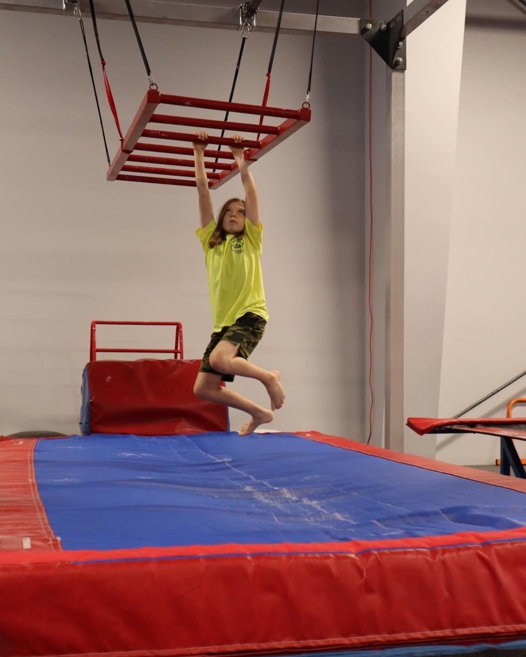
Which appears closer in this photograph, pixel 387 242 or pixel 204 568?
pixel 204 568

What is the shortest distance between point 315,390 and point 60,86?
3239 millimetres

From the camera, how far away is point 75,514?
1921 millimetres

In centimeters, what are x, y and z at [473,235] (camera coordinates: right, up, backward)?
(181, 80, -621)

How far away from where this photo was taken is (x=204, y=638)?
141 cm

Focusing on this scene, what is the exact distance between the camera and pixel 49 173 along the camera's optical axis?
5.72 metres

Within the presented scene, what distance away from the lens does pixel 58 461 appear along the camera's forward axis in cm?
318

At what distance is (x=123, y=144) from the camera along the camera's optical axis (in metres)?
3.16

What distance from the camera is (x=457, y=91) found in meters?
5.40

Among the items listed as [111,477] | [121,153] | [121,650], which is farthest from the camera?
[121,153]

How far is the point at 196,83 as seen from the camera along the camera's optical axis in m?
6.03

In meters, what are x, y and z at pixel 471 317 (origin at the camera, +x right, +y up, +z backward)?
(1.77, 0.09, -6.16)

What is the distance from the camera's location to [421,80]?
5.39 meters

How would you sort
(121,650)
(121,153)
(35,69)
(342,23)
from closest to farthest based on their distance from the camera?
(121,650), (121,153), (342,23), (35,69)

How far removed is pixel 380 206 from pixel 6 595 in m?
5.14

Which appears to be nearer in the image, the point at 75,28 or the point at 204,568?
the point at 204,568

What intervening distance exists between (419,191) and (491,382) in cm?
183

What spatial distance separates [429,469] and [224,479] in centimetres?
83

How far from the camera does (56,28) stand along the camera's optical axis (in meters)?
5.74

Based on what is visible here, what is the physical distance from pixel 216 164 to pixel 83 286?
2430 mm

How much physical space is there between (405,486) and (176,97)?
1662 millimetres

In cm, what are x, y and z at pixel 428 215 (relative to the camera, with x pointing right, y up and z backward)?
(124, 84, -540)

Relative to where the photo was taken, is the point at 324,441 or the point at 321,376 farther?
the point at 321,376
